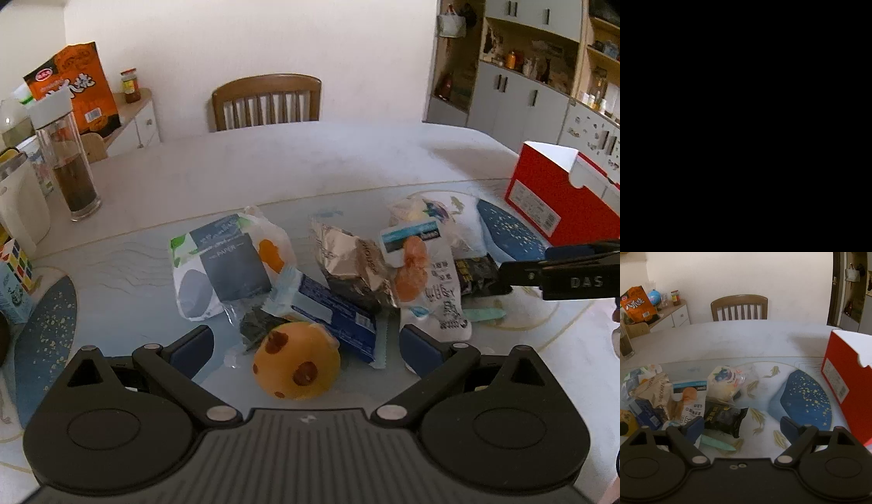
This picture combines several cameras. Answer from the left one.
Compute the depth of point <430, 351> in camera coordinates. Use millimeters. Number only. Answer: 102
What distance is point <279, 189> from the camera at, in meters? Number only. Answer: 0.389
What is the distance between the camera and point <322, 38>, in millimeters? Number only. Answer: 956
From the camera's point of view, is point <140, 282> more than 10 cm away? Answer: Yes
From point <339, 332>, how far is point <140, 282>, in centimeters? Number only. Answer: 20.3
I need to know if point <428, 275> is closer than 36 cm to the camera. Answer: Yes
